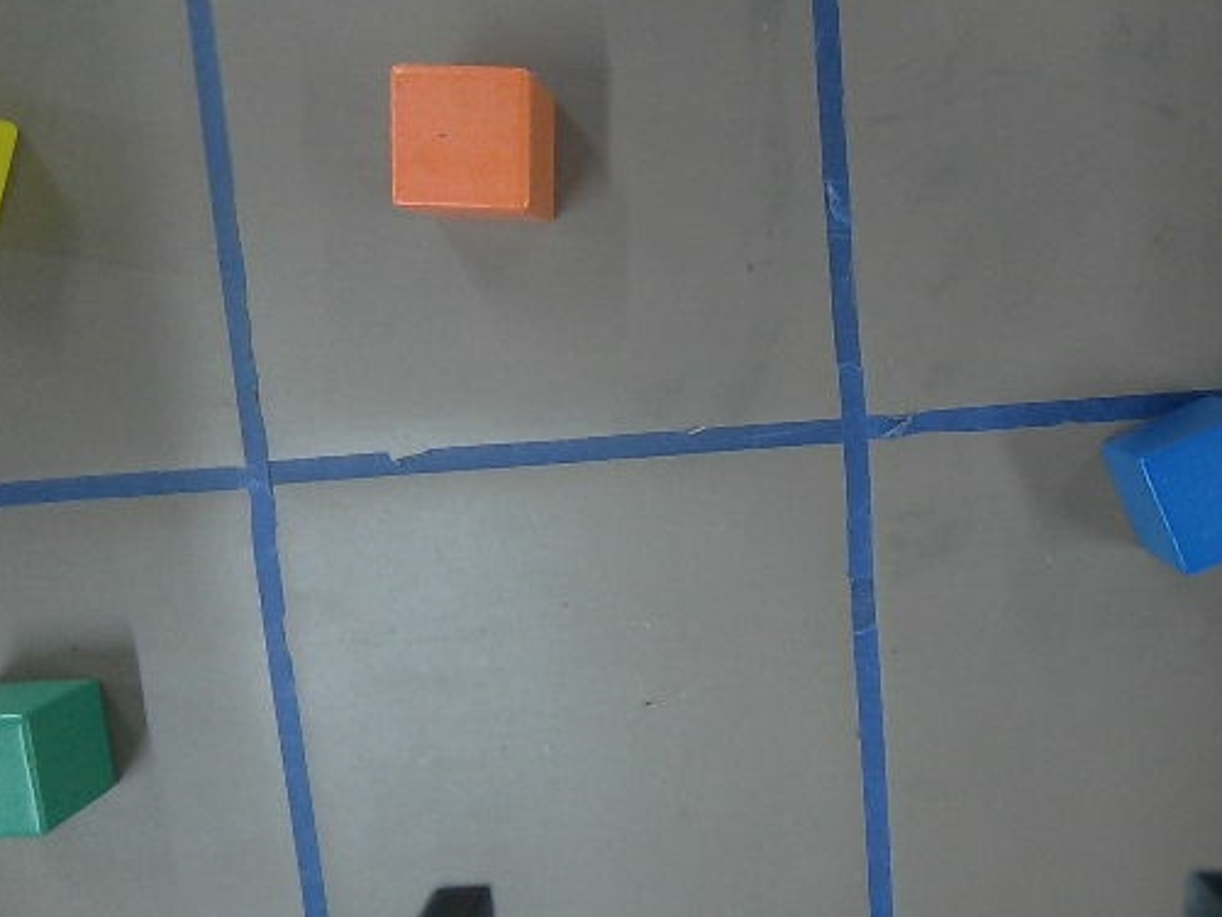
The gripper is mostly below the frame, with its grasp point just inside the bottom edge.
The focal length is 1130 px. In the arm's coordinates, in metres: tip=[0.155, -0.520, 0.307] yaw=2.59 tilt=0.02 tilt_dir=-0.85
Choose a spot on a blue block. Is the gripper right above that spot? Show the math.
Blue block: pixel (1201, 476)
Spot straight below the gripper: (798, 571)
Gap right in the picture ≈ 0.146 m
Gap up in the picture ≈ 0.042 m
Picture right, in the arm's axes = (cos(yaw), sin(yaw)) = (cos(2.59), sin(2.59)) = (-0.852, 0.524)
Picture up, in the arm's axes = (-sin(yaw), cos(yaw)) = (-0.524, -0.852)
Move = gap right × picture right + gap up × picture up = 0.146 × (-0.852, 0.524) + 0.042 × (-0.524, -0.852) = (-0.146, 0.041) m
Target = tip + move = (0.155, -0.520) + (-0.146, 0.041) = (0.009, -0.479) m
Distance to move = √((-0.146)² + 0.041²) = 0.152 m
Lined up (within 0.02 m)? 0.152 ≥ 0.02, so no
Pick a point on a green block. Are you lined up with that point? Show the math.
Green block: pixel (37, 737)
Spot straight below the gripper: (798, 571)
Gap right in the picture ≈ -0.298 m
Gap up in the picture ≈ -0.056 m
Picture right, in the arm's axes = (cos(yaw), sin(yaw)) = (cos(2.59), sin(2.59)) = (-0.852, 0.524)
Picture up, in the arm's axes = (-sin(yaw), cos(yaw)) = (-0.524, -0.852)
Move = gap right × picture right + gap up × picture up = -0.298 × (-0.852, 0.524) + (-0.056) × (-0.524, -0.852) = (0.283, -0.108) m
Target = tip + move = (0.155, -0.520) + (0.283, -0.108) = (0.438, -0.628) m
Distance to move = √(0.283² + (-0.108)²) = 0.303 m
Lined up (within 0.02 m)? 0.303 ≥ 0.02, so no
